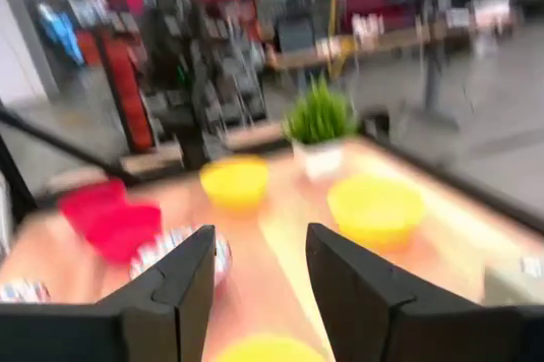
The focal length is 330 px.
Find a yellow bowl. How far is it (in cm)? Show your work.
Position in the image: (232, 177)
Endpoints: (201, 183), (266, 183)
Apparent span = 266 - 201 = 65 px
Real span: about 11.2 cm
Depth = focal length * real span / apparent span = 330 * 11.2 / 65 = 56.9 cm
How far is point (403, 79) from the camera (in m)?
3.853
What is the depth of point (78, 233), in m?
0.572
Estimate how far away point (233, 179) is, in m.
0.592
